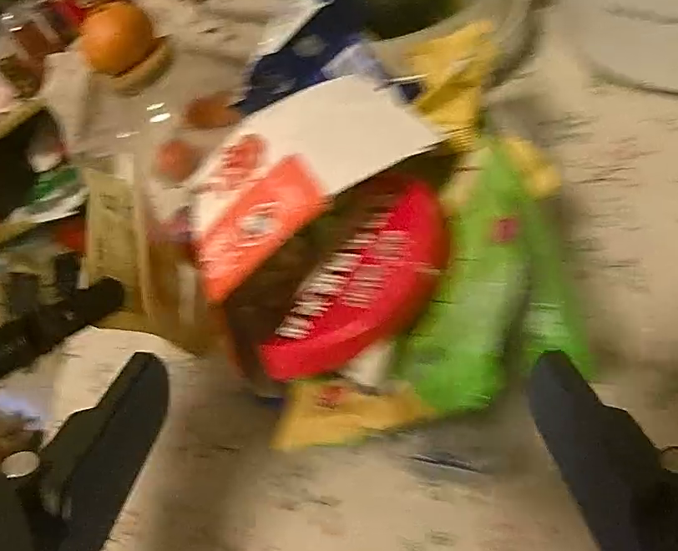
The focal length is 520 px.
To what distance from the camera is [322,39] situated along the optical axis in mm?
384

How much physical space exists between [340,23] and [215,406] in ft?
1.008

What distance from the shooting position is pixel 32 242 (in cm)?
106.0

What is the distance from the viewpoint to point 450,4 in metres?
0.371

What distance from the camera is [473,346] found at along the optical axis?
19.8 centimetres

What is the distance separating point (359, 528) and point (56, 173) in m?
0.899

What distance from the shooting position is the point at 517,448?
0.813ft

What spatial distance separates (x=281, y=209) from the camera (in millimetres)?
245

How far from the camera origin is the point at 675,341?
0.236 metres

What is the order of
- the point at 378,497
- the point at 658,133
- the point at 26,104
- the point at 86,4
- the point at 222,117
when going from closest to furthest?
the point at 378,497 → the point at 658,133 → the point at 222,117 → the point at 86,4 → the point at 26,104

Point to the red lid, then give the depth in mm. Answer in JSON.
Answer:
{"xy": [356, 284], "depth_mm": 243}

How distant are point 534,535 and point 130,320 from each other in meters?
0.245

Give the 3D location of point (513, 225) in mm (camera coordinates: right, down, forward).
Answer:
(79, -22, 224)

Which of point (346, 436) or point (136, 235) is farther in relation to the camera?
point (136, 235)

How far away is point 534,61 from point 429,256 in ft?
0.932

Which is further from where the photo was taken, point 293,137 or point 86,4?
point 86,4

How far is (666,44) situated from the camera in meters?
0.258

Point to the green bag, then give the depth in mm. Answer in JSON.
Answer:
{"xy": [482, 300], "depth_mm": 208}

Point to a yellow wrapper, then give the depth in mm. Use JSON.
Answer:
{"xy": [340, 417], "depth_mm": 232}

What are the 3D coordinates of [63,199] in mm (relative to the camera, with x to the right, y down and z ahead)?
(-526, -134, 875)
